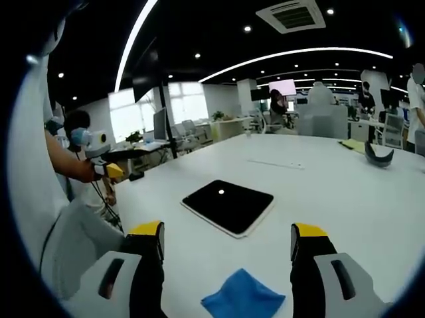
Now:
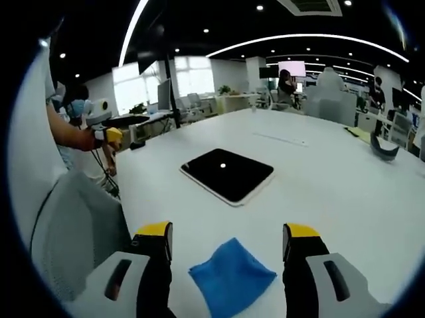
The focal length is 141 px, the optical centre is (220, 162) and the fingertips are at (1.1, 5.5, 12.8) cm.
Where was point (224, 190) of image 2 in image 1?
[226, 222]
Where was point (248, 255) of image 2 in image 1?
[256, 283]
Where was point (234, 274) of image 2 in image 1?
[243, 301]
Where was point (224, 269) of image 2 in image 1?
[234, 298]
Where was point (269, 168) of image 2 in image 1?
[269, 197]
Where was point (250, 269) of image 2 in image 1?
[259, 296]
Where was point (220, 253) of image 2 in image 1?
[229, 283]
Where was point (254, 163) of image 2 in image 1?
[254, 193]
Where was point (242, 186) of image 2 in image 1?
[244, 217]
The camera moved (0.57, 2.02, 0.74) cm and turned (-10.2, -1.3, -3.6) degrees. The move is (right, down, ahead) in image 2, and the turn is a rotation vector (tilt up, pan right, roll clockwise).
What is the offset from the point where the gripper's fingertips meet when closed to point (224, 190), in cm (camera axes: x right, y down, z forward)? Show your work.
Same point in image 1: (226, 222)
Lens distortion: small
Without the rotation = (226, 222) rotated by (10.2, 1.3, 3.6) degrees = (226, 195)
Parallax in y = 195 − 190 = 5 px, too small to triangulate
Estimated depth ≈ 30.0 cm
Right of the camera ≈ 0.7 cm
Down from the camera ≈ 6.1 cm
Offset = (right, down, depth) − fingertips = (0.7, 6.1, 30.0) − (1.1, 5.5, 12.8) = (-0.4, 0.6, 17.2) cm
Is that point where the fingertips would close? no
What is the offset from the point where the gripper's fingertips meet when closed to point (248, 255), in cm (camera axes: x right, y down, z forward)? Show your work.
Same point in image 1: (256, 283)
Lens distortion: too large to triangulate
Estimated depth ≈ 15.7 cm
Right of the camera ≈ 3.7 cm
Down from the camera ≈ 12.6 cm
Offset = (right, down, depth) − fingertips = (3.7, 12.6, 15.7) − (1.1, 5.5, 12.8) = (2.6, 7.1, 2.9) cm
Is that point where the fingertips would close? no
